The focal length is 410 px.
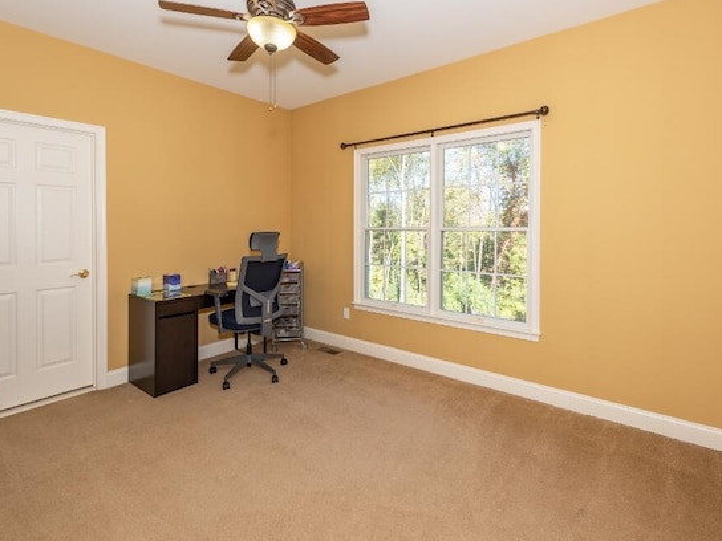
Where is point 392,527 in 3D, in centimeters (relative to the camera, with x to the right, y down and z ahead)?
(14, 116, 185)

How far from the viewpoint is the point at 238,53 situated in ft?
8.66

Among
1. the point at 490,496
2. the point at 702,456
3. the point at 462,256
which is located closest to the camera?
the point at 490,496

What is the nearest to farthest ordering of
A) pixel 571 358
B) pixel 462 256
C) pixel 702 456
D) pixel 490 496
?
pixel 490 496
pixel 702 456
pixel 571 358
pixel 462 256

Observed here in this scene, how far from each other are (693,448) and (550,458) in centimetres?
93

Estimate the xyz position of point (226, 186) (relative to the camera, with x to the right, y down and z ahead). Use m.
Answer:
(-1.43, -0.89, 4.36)

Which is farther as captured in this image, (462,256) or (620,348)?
(462,256)

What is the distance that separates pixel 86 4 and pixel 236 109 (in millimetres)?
1749

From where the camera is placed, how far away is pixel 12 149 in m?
2.94

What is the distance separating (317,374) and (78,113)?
2.92 meters

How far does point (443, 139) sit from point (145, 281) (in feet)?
9.56

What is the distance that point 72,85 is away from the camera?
3211 millimetres

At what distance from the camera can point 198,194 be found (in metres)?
4.11

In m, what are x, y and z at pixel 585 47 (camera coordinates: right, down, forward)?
(1.58, -1.57, 2.94)

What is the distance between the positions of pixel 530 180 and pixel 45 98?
372cm

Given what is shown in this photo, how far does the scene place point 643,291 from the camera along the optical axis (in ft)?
9.07

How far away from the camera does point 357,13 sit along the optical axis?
7.22 feet

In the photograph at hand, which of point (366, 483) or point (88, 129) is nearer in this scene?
point (366, 483)

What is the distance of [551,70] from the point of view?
3079mm

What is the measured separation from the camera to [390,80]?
4.00 meters

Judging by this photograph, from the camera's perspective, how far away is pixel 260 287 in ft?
11.8

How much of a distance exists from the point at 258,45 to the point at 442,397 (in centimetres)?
276

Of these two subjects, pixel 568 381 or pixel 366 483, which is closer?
pixel 366 483
